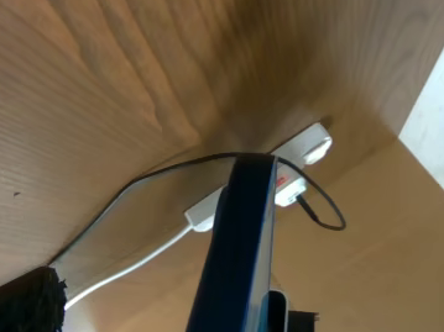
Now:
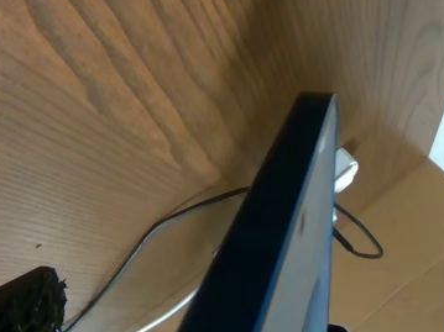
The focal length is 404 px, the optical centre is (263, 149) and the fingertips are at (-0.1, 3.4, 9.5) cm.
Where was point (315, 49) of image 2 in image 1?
[306, 27]
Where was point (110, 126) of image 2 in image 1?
[99, 85]
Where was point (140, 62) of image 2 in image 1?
[135, 26]
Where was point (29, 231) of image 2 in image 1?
[8, 179]
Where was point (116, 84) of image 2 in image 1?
[109, 45]
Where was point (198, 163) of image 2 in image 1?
[180, 126]
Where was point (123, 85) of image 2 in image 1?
[115, 47]
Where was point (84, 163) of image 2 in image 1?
[69, 118]
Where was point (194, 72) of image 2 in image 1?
[187, 40]
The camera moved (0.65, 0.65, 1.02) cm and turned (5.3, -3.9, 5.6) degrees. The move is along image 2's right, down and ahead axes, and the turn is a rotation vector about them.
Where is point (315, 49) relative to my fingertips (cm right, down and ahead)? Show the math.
Same point in image 1: (306, 27)
Lens distortion: small
With the camera's turn undone = (306, 27) rotated by (-5.3, 3.9, -5.6) degrees = (322, 61)
Shift in y = 61 - 49 = 12 px
Pixels from centre = 61 - 149 = -88 px
Depth = (focal length × move down - pixels from centre × move ahead) / shift = (404 × 0.65 - (-88) × 1.02) / 12 = (262.6 - (-89.76)) / 12 = 352.36 / 12 = 29.4 cm
Right of the camera = (x - centre x) × depth / focal length = (315 - 263) × 29.4 / 404 = 3.8 cm
Down from the camera = (y - centre y) × depth / focal length = (49 - 149) × 29.4 / 404 = -7.3 cm
Offset = (right, down, depth) - fingertips = (3.8, -7.3, 29.4) - (-0.1, 3.4, 9.5) = (3.9, -10.7, 19.9) cm
Would closing now pinch that exact spot? no
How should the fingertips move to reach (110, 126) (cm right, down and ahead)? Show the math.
Same point in image 1: (99, 85)
Lens distortion: small
With the camera's turn undone = (99, 85) rotated by (-5.3, 3.9, -5.6) degrees = (128, 138)
Shift in x = 128 - 110 = 18 px
Pixels from centre = 128 - 263 = -135 px
Depth = (focal length × move right - pixels from centre × move ahead) / shift = (404 × 0.65 - (-135) × 1.02) / 18 = (262.6 - (-137.7)) / 18 = 400.3 / 18 = 22.2 cm
Right of the camera = (x - centre x) × depth / focal length = (110 - 263) × 22.2 / 404 = -8.4 cm
Down from the camera = (y - centre y) × depth / focal length = (126 - 149) × 22.2 / 404 = -1.3 cm
Offset = (right, down, depth) - fingertips = (-8.4, -1.3, 22.2) - (-0.1, 3.4, 9.5) = (-8.3, -4.7, 12.7) cm
Would closing now pinch that exact spot? no
